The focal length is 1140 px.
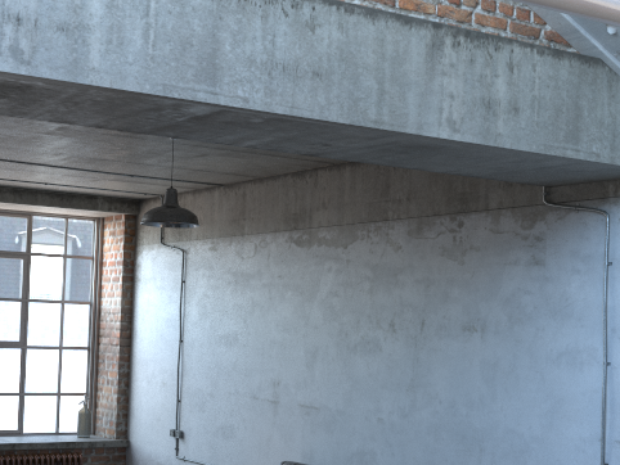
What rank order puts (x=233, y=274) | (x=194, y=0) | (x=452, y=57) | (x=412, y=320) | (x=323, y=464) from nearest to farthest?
1. (x=194, y=0)
2. (x=452, y=57)
3. (x=412, y=320)
4. (x=323, y=464)
5. (x=233, y=274)

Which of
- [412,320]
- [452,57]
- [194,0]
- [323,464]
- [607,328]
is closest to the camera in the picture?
[194,0]

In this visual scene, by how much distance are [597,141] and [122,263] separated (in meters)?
8.39

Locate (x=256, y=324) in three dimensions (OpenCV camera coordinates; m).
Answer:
(-0.56, 0.97, 11.94)

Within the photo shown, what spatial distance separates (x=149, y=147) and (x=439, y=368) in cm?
324

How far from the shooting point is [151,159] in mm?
11035

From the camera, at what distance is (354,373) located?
10.4 metres

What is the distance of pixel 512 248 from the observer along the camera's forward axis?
885 centimetres

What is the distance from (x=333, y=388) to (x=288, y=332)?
0.96m

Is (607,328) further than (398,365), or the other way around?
(398,365)

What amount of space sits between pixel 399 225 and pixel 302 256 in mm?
1541

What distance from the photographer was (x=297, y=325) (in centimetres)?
1128

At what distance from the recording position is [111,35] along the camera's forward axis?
5459 mm

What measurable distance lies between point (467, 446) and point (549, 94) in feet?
10.7

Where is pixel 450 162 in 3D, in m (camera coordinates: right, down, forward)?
(0.92, -0.46, 7.49)

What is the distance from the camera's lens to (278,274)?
38.2 feet

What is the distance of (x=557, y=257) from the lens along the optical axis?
8452mm

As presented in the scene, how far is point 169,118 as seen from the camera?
621 centimetres

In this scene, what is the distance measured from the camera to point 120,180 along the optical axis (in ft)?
41.6

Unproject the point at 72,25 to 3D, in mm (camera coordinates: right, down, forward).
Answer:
(-1114, -974, 5354)

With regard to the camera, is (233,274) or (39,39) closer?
(39,39)

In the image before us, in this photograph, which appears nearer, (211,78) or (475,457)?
(211,78)

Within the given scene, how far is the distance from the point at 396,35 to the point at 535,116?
1126mm
